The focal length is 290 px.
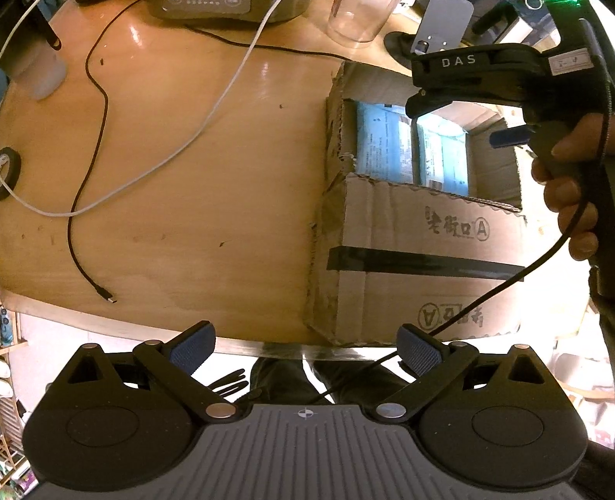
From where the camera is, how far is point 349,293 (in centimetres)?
20.8

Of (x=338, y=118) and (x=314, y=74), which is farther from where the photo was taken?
(x=314, y=74)

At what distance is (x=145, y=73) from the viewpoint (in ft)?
0.89

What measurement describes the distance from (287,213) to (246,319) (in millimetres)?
115

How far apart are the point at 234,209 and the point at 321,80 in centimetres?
19.5

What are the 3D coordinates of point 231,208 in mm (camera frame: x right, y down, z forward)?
(-77, -42, 282)

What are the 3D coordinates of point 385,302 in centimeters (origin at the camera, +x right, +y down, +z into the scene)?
(6.0, 4.0, 21.3)

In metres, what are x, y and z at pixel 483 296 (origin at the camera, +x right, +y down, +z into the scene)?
(0.169, 0.044, 0.236)

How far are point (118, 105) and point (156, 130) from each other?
0.07 m

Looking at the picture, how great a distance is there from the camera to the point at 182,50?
0.926 ft

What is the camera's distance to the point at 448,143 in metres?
0.32

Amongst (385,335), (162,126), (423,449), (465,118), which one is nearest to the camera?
(423,449)

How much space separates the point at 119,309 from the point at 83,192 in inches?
5.52

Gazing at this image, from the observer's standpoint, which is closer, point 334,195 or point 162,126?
point 334,195

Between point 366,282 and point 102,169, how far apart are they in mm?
302

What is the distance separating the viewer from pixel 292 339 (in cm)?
28.3

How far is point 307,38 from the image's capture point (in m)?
0.32

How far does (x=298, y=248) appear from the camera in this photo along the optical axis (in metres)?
0.29

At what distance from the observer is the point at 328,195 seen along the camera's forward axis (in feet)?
0.83

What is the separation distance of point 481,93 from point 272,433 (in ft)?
0.64

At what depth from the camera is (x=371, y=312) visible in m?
0.21

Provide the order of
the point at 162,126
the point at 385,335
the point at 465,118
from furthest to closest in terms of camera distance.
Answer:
1. the point at 465,118
2. the point at 162,126
3. the point at 385,335

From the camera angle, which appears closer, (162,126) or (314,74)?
(162,126)
